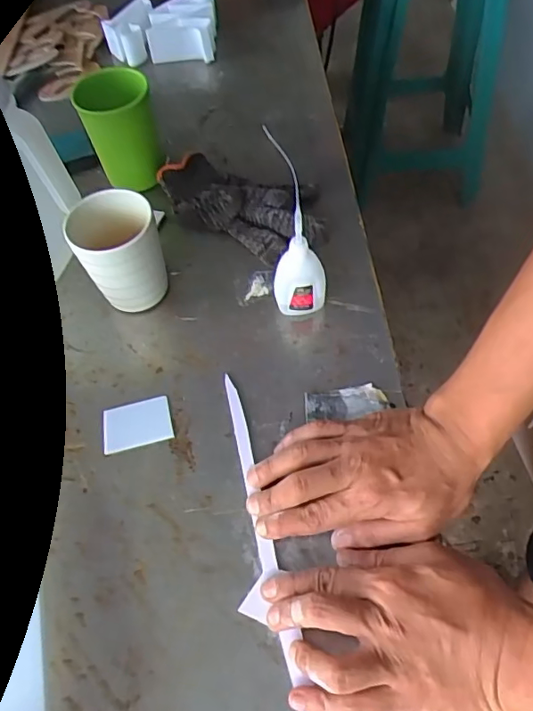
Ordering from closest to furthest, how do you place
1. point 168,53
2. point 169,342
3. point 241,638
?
1. point 241,638
2. point 169,342
3. point 168,53

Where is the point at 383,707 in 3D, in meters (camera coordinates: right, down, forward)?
(0.067, 0.201, 0.310)

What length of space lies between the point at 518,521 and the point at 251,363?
0.872 metres

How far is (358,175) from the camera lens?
172.9 cm

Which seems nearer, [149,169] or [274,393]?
[274,393]

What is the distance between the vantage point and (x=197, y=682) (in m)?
0.346

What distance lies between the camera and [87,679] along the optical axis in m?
0.352

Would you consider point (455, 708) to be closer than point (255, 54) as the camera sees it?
Yes

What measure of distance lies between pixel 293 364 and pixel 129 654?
0.246 metres

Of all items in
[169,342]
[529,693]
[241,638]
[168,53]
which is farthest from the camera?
[168,53]

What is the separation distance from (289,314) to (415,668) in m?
0.292

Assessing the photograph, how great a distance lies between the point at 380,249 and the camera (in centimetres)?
153.0

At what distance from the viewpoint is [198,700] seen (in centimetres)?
34.1

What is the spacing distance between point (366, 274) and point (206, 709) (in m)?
0.376

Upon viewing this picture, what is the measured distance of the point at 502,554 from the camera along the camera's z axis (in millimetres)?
1087

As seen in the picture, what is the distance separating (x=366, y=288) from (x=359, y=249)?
0.052 m

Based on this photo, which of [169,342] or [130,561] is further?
[169,342]

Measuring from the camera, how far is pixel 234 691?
342 millimetres

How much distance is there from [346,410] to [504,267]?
1177 millimetres

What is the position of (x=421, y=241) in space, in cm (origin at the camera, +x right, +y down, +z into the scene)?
(43.5, -32.2, 152.4)

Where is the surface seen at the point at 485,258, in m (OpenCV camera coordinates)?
(0.593, -0.262, 1.469)

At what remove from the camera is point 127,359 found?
48.6 centimetres

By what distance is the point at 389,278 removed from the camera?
1.481 meters
